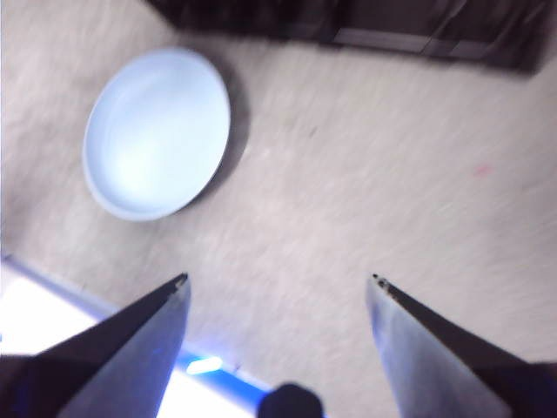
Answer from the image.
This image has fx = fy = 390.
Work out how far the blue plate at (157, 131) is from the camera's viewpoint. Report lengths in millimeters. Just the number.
468
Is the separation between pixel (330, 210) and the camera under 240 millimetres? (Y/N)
N.
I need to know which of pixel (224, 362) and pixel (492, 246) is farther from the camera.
pixel (224, 362)
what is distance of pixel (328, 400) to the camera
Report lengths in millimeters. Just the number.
350
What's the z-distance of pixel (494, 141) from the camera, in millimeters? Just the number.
337
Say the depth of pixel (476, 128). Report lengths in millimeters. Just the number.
344
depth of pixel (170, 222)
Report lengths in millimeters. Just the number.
444
